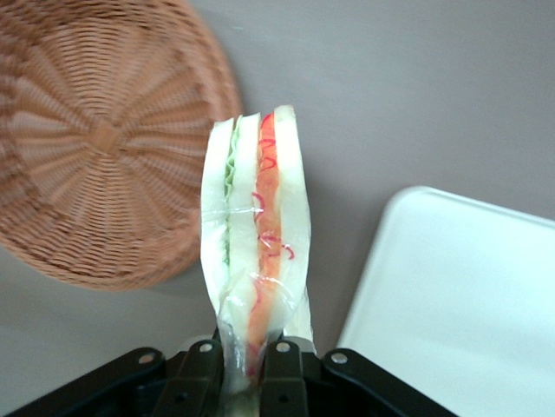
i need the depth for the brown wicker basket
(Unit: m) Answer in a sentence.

The camera is 0.330 m from the brown wicker basket.

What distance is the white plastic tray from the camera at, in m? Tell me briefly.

Depth: 0.350 m.

